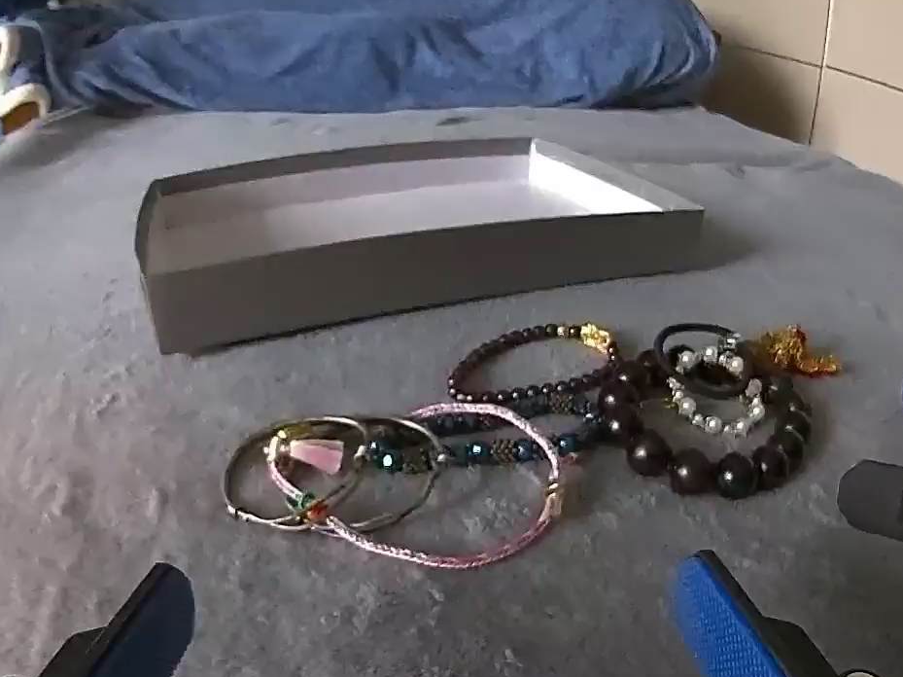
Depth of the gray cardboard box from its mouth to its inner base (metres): 0.04
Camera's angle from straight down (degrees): 61
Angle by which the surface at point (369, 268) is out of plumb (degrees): 3
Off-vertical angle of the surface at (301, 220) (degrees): 87
